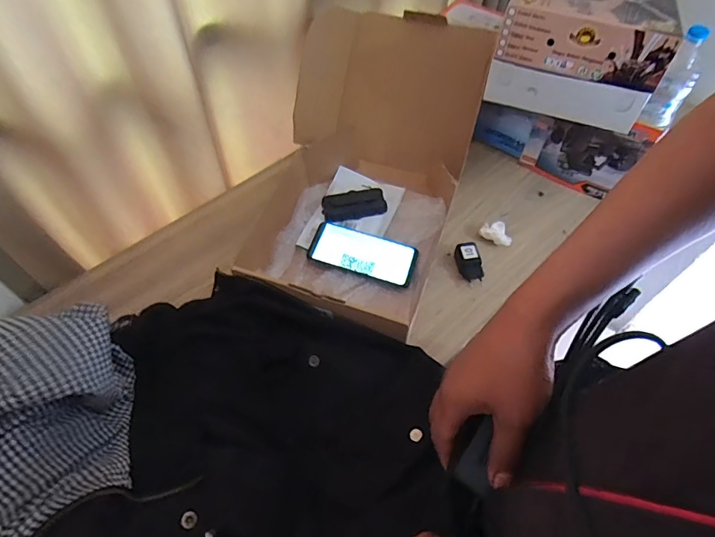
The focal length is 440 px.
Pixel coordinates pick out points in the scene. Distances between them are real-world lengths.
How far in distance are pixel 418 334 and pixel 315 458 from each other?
0.773ft

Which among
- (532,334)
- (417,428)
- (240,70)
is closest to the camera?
(532,334)

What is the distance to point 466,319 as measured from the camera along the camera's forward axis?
662 millimetres

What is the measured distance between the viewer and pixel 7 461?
38.7cm

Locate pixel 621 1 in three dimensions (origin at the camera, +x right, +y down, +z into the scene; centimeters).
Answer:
(37.5, -38.0, 62.6)

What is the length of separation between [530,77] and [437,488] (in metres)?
0.555

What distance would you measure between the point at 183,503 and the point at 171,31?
1.876 feet

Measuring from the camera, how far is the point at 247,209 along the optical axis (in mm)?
759

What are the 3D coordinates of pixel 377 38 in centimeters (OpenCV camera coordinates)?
(3.7, -41.7, 79.8)

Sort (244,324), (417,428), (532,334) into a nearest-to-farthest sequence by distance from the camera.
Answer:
(532,334) < (417,428) < (244,324)

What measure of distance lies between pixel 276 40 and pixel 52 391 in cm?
61.7

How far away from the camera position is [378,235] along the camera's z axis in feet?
2.390

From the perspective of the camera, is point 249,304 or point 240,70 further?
point 240,70

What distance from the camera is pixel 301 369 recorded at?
56.7 cm

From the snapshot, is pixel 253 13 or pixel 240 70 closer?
pixel 253 13

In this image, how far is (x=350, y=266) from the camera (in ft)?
2.273

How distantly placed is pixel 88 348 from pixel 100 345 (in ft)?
0.042

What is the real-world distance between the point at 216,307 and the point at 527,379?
1.411 ft

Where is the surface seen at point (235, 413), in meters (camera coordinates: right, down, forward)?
(-0.148, 0.176, 0.534)

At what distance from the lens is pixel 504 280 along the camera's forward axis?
693mm

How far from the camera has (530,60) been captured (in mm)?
617

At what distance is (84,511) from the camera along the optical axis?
381 millimetres

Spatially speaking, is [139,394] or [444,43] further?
[444,43]
